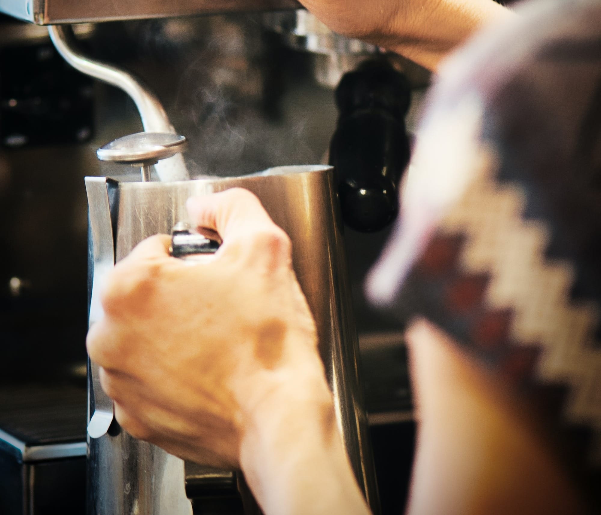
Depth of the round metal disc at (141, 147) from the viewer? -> approximately 33.4cm
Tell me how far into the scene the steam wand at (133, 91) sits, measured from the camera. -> approximately 39.6cm
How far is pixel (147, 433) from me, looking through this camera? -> approximately 33.0cm
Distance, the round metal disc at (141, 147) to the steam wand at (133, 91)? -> approximately 7.4cm
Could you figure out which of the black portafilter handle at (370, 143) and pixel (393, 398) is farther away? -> pixel (393, 398)
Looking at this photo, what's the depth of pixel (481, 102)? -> approximately 26.7cm
